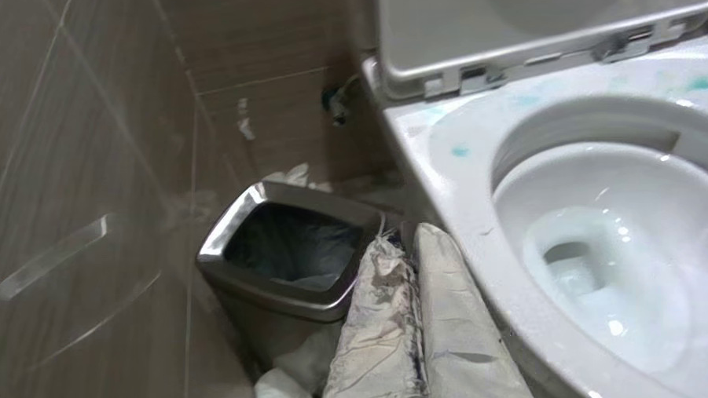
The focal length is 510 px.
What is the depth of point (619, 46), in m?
0.590
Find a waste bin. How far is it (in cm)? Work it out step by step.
Location: (291, 236)
Endpoints: (250, 346), (310, 189)
Size in the image = √((310 − 250)² + (346 − 189)²) = 168 px
Physical size ≈ 25.4 cm
Distance = focal length × physical size / size in the image = 510 × 25.4 / 168 = 77.1 cm
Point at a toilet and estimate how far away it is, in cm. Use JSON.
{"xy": [643, 202], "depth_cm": 62.6}
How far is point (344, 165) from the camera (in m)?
1.159
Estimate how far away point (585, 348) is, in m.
0.399
